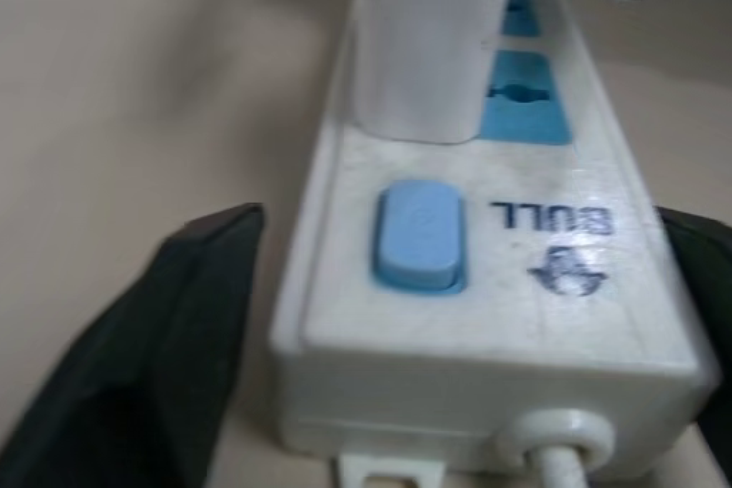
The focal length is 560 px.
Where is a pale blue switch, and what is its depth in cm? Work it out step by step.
Position in the image: (420, 221)
Edges: (375, 236), (463, 236)
Size in the image = 463 - 375 = 88 px
True size: about 1.3 cm
Distance from the camera = focal length * true size / size in the image = 560 * 1.3 / 88 = 8.3 cm
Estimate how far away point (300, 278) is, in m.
0.081
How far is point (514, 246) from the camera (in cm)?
8.7
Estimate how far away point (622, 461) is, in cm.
8.5
